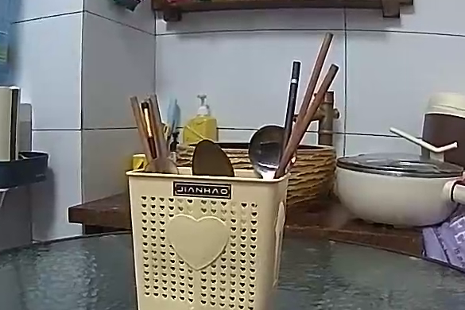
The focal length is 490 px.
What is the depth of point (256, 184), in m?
0.405
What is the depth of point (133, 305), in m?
0.538
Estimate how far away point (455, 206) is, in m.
0.866
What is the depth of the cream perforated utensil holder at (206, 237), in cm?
45.9
